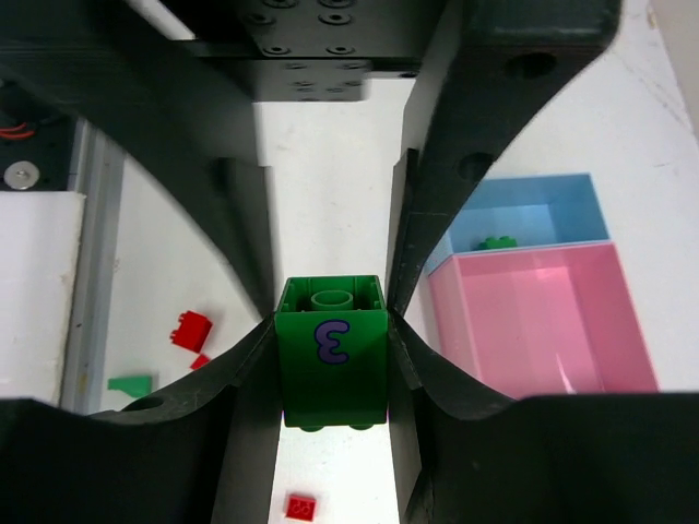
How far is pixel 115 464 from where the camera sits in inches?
1.80

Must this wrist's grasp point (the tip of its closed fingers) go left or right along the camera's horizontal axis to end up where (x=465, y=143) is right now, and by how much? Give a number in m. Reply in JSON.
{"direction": "right", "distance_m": 0.029}

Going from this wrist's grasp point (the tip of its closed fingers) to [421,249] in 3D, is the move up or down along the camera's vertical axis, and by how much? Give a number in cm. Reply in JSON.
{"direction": "up", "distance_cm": 2.4}

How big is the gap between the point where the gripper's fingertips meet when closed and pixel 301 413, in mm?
33

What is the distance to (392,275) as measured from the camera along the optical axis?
0.455ft

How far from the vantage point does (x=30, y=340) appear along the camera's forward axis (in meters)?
0.377

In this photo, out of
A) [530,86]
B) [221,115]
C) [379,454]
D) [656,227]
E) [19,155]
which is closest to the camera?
[530,86]

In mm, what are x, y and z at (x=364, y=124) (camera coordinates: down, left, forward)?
(-160, -14, 493)

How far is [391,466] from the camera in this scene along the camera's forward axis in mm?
391

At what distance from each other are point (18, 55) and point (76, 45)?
0.034ft

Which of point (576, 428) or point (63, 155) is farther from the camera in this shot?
point (63, 155)

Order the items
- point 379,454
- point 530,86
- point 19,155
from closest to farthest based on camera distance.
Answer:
point 530,86 < point 379,454 < point 19,155

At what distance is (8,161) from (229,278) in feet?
0.818

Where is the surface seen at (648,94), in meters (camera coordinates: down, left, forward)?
(-0.228, -0.395, 0.568)

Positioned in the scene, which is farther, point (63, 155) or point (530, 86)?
point (63, 155)

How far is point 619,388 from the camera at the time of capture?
16.26 inches

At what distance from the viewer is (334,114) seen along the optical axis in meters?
0.492

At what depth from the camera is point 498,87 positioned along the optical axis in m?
0.073

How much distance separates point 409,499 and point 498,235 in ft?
1.387

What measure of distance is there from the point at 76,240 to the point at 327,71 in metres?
0.389

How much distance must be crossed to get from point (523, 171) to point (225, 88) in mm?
464

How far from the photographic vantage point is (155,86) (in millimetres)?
76

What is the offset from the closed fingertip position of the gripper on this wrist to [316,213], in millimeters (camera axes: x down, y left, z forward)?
(-73, 32, 304)

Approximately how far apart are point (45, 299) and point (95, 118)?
1.275ft

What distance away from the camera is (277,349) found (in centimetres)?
12.2

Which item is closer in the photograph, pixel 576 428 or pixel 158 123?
pixel 576 428

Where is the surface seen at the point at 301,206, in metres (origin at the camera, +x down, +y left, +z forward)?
(-0.061, 0.052, 0.453)
